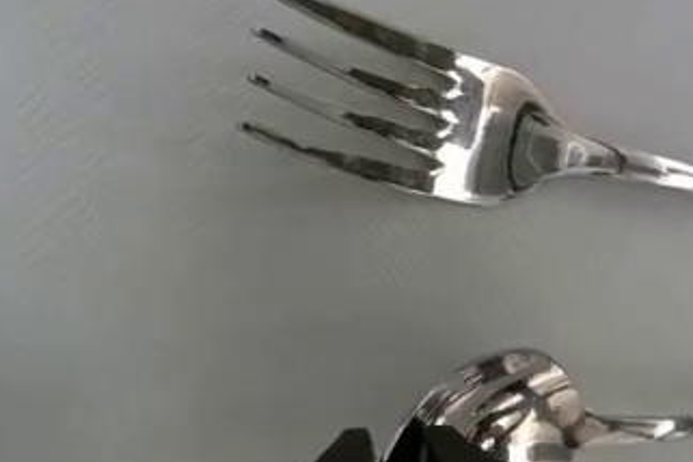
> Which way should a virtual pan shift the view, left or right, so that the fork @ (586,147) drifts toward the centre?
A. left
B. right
B
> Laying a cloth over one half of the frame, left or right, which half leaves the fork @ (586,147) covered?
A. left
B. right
B
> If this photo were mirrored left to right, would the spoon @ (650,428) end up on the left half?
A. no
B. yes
B
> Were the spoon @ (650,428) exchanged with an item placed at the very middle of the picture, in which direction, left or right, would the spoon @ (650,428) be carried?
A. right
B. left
B
